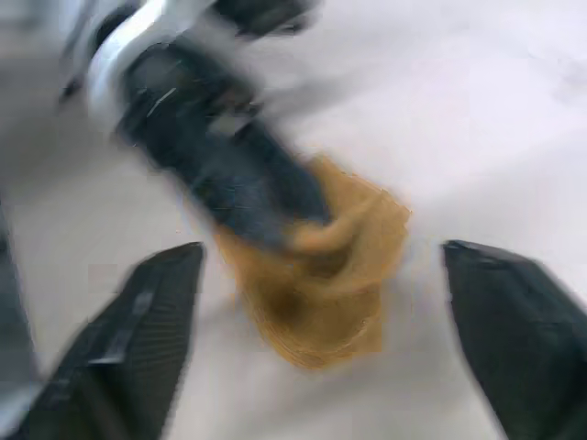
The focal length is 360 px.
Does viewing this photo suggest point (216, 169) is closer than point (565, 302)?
No

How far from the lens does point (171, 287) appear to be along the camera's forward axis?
0.076 meters

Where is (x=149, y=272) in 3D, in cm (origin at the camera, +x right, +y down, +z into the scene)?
(-2.9, 1.1, 7.4)

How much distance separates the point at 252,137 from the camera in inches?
6.21

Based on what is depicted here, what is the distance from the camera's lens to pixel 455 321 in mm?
93

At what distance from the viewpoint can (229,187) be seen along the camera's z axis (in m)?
0.135

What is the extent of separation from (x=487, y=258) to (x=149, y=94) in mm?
131

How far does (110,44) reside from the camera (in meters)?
0.148

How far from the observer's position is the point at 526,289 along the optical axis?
0.068 meters

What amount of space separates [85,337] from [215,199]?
0.252 ft

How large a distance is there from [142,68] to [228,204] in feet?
0.228

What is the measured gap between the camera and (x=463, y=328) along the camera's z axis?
0.288 feet

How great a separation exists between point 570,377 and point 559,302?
1.3 cm

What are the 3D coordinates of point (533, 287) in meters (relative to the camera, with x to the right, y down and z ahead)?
(0.047, 0.013, 0.068)

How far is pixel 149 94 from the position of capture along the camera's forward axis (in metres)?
0.143

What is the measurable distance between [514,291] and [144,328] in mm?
69

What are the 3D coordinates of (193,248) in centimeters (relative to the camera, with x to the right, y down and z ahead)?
(-2.5, 0.8, 9.6)

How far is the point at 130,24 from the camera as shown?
0.149 m

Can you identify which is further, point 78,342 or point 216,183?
point 216,183

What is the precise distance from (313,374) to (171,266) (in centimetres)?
9.2

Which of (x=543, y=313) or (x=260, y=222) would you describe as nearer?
(x=543, y=313)
